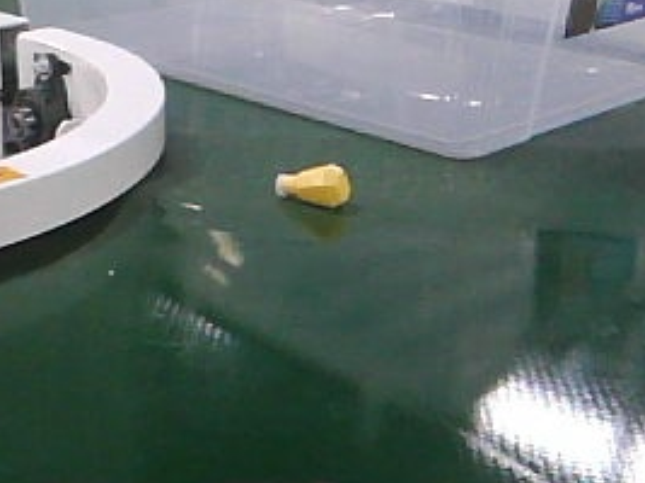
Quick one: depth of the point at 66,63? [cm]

Maybe 90.4 centimetres.

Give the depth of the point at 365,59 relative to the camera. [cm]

About 86.8 centimetres from the camera.

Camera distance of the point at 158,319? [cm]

It's about 56.6 centimetres away.

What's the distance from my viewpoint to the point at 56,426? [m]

0.471 metres, roughly.

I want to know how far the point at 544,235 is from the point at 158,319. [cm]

The distance is about 24.3 centimetres.

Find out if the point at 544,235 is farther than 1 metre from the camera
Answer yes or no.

No.

